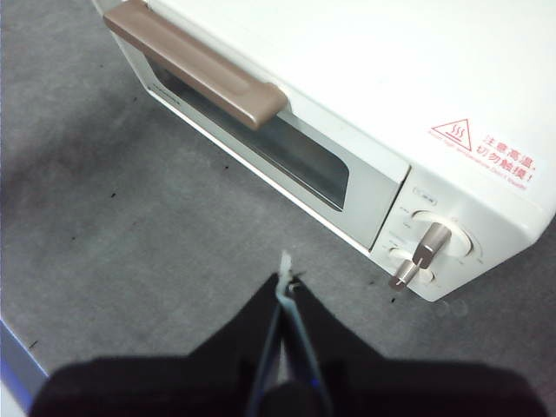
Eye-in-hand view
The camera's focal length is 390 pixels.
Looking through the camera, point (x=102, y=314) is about 36.4 centimeters away.
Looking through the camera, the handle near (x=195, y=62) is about 23.3 centimeters away.
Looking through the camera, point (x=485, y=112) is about 19.5 centimeters away.
